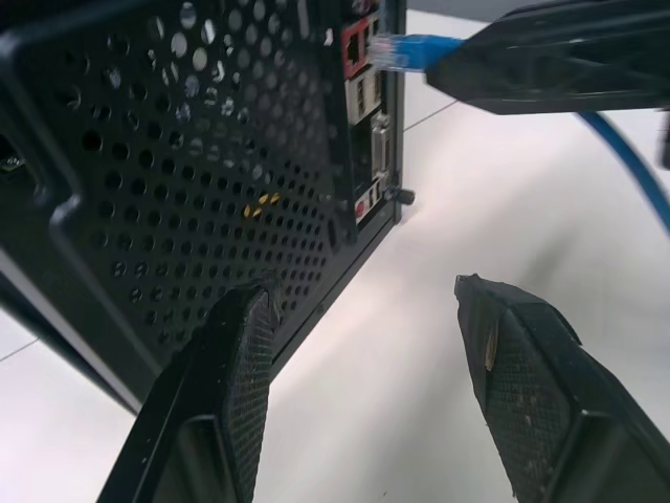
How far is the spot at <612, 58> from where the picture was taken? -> 93 millimetres.
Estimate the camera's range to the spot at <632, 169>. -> 113 millimetres.
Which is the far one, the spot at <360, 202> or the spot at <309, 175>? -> The spot at <360, 202>.
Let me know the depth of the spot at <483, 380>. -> 87 millimetres.
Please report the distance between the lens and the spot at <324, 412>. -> 186 millimetres.
